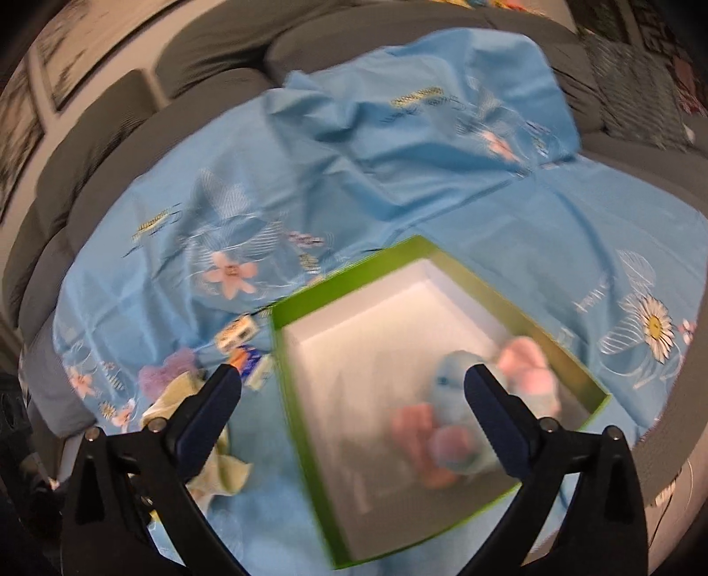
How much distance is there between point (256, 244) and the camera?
41.6 centimetres

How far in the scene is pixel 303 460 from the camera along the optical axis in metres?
0.163

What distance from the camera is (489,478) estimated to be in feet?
0.502

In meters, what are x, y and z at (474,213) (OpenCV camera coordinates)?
(0.202, -0.130, 0.420)

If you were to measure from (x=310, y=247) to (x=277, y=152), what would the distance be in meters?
0.170

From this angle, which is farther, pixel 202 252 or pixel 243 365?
pixel 202 252

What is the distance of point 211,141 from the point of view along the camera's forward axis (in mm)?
359

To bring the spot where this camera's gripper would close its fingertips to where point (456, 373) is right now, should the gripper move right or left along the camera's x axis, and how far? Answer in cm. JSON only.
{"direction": "right", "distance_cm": 7.3}

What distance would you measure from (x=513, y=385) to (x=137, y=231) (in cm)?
58.5

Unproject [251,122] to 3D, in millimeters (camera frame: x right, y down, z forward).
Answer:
(-168, -269, 353)

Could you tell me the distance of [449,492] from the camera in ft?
0.518

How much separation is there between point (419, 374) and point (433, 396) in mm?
70

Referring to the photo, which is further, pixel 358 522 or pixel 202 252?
pixel 202 252

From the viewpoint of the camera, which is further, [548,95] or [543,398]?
[548,95]

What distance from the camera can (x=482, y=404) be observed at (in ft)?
0.290

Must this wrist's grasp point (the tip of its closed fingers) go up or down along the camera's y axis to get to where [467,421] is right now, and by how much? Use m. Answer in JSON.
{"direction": "down", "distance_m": 0.049}

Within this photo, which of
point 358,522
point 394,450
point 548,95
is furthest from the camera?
point 548,95

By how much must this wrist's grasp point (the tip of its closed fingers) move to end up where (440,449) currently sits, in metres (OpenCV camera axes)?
(0.054, 0.068, 0.020)

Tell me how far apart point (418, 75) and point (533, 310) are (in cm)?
45.2

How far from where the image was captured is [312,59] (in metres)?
0.441

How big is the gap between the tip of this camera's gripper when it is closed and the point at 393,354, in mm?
170

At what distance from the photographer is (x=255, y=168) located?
1.215 ft

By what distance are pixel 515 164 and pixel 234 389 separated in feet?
1.939

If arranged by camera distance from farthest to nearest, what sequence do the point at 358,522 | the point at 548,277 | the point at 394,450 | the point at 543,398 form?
the point at 548,277 > the point at 394,450 > the point at 358,522 > the point at 543,398

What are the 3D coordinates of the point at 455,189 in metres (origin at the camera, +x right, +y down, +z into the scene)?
(0.183, -0.184, 0.454)

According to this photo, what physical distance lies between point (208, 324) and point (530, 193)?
0.637m

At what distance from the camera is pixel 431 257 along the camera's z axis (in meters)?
0.316
